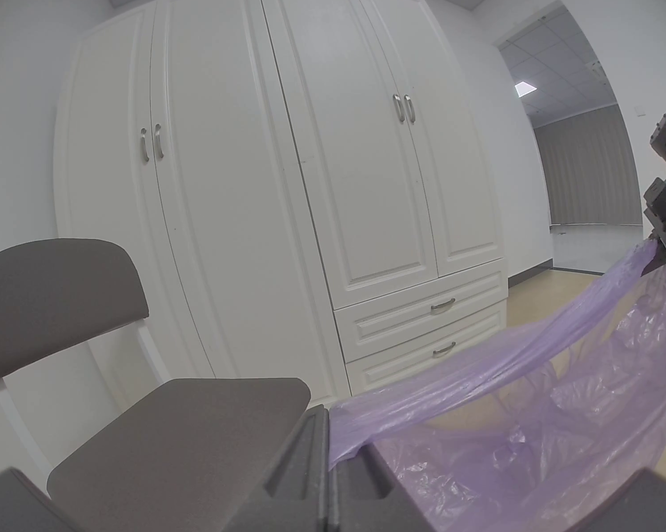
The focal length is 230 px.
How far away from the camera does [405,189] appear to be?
0.73 m

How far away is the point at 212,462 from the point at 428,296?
754 millimetres

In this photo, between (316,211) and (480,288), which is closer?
(316,211)

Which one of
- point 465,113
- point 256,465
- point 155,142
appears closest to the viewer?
point 256,465

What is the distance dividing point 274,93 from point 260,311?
650 millimetres

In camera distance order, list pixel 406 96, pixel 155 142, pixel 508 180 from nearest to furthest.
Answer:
1. pixel 155 142
2. pixel 406 96
3. pixel 508 180

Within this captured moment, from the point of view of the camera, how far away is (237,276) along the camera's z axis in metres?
0.60

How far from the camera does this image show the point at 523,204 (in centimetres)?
169.1

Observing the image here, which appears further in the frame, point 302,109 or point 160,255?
point 302,109

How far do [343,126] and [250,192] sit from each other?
13.61 inches

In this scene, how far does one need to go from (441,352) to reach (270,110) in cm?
101.1

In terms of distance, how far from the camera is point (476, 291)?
82.7cm

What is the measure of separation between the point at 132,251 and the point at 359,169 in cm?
70.1

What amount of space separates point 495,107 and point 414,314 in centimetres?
212.7

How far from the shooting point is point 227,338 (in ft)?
1.97

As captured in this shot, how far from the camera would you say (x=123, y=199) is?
0.50m

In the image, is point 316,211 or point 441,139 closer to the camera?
point 316,211

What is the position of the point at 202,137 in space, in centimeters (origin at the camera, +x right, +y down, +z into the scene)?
(-35.8, -37.0, 55.4)

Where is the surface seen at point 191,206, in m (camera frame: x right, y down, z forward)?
(-0.380, -0.170, 0.559)

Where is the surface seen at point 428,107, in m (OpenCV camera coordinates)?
(0.353, -0.596, 0.738)

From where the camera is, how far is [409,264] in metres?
0.74

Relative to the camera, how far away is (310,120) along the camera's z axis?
0.63 m

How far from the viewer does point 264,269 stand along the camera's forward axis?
621 millimetres
